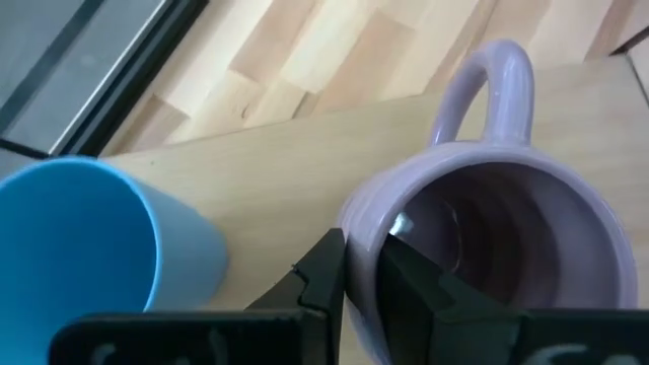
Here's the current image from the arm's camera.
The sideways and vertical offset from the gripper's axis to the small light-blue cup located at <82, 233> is 130 mm left and 21 mm down.
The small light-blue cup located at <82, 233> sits 138 mm from the gripper's fingertips.
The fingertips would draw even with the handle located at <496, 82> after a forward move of 14 mm.
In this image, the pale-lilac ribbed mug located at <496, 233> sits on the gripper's right.
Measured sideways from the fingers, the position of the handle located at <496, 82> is 45 mm right.
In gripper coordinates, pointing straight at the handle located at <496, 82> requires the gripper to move up.
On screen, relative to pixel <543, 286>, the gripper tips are higher.
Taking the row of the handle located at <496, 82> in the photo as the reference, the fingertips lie below it.
